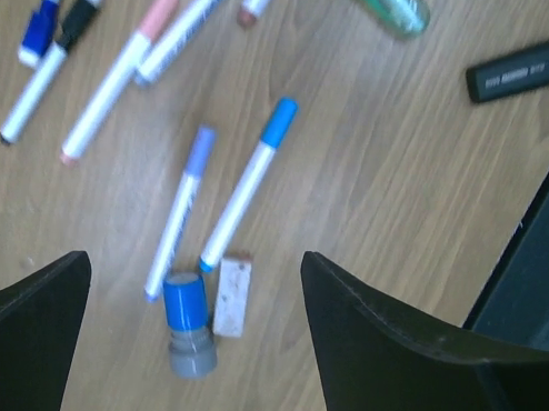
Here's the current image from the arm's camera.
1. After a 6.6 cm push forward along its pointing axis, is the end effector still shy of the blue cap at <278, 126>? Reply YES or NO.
YES
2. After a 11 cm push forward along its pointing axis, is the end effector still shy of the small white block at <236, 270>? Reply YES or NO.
NO
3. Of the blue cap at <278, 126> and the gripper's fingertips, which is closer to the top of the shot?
the blue cap at <278, 126>
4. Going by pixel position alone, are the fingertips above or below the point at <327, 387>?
above
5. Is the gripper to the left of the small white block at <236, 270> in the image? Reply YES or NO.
YES
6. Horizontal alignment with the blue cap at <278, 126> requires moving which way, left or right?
right
